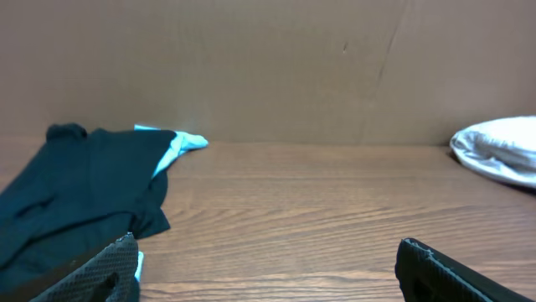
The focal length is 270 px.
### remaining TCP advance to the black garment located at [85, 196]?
Close to 22.0 centimetres.

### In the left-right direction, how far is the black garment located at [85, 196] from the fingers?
24.1 centimetres to the left, more or less.

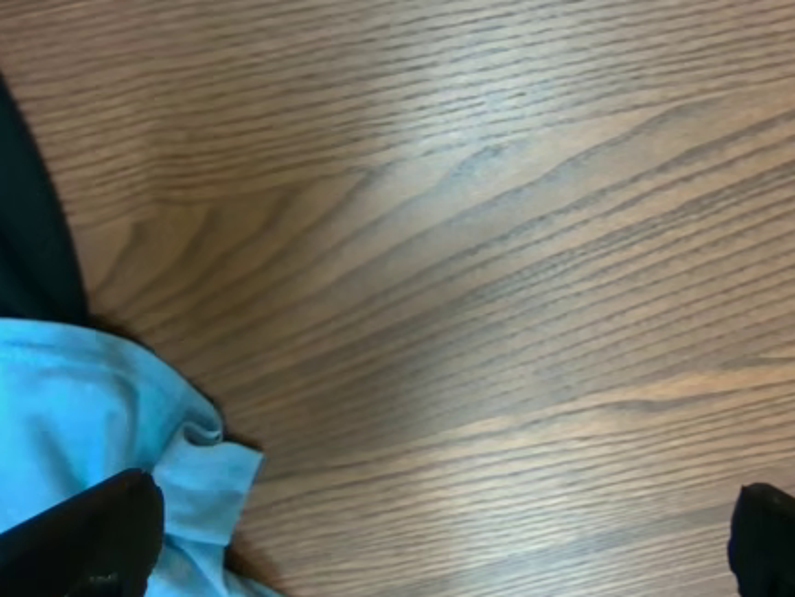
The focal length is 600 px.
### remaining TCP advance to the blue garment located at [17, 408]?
Close to 10.7 centimetres.

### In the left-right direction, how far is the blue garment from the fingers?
16.0 centimetres to the left, more or less.

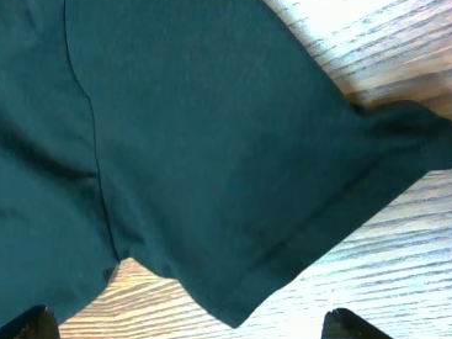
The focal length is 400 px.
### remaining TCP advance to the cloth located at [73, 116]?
Close to 13.5 centimetres.

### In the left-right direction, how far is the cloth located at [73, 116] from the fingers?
6.2 centimetres to the left, more or less.

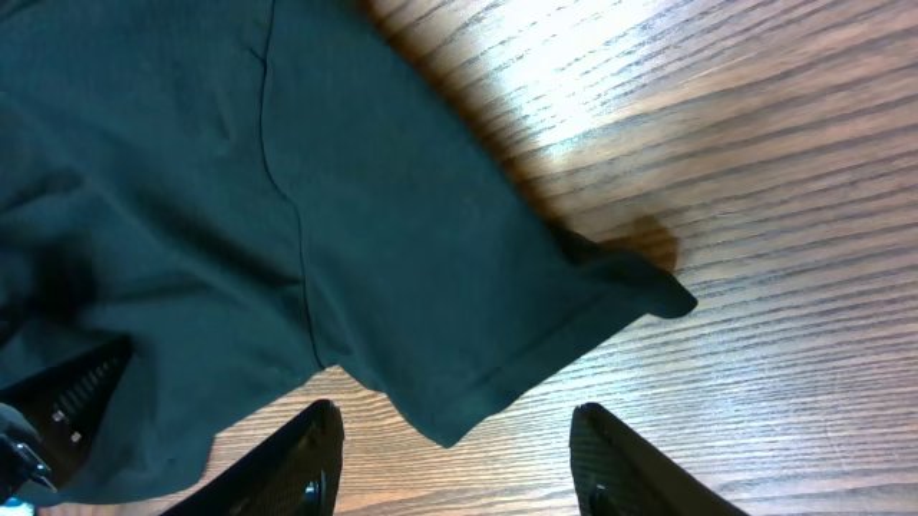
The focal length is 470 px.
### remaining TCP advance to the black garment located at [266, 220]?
Close to 14.0 centimetres.

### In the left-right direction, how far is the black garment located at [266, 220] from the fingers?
9.2 centimetres to the left, more or less.

